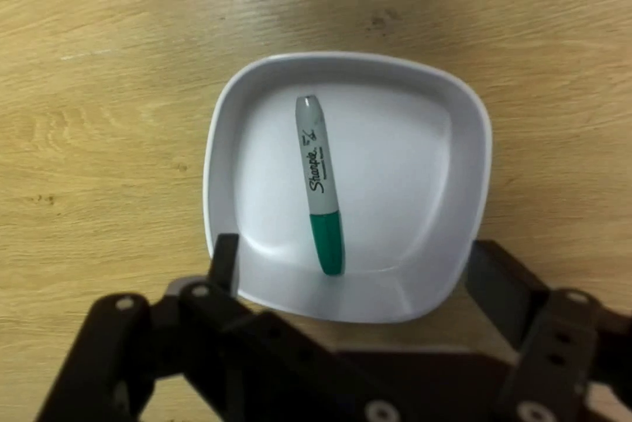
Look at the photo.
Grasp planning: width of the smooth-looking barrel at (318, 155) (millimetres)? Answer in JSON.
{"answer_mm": 23}
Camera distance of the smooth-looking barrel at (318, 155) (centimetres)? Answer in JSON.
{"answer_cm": 32.9}
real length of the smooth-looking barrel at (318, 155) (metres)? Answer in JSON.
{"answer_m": 0.144}
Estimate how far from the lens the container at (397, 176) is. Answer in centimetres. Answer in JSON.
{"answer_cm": 32.7}
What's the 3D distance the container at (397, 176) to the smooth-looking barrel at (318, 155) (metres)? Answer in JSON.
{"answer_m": 0.062}
